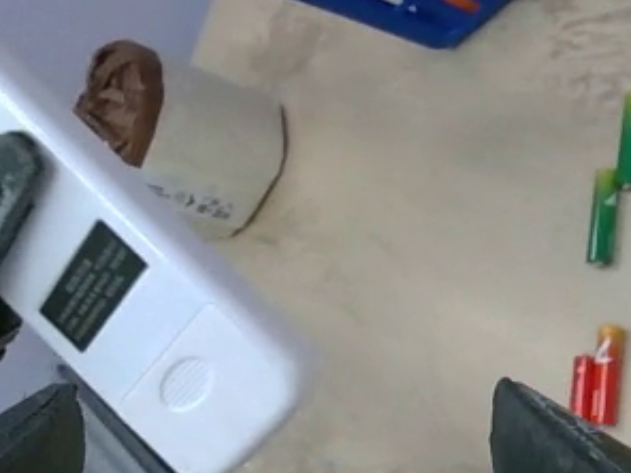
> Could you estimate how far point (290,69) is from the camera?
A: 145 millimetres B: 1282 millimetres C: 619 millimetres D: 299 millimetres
C
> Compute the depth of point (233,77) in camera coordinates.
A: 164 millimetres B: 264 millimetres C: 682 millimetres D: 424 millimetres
C
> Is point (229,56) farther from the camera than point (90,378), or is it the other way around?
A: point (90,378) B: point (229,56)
B
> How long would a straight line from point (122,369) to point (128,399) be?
9 millimetres
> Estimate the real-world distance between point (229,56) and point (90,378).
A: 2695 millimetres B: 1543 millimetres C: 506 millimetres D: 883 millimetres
C
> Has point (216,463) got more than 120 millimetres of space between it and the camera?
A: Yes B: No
A
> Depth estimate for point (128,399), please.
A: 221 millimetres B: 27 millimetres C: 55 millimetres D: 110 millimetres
A
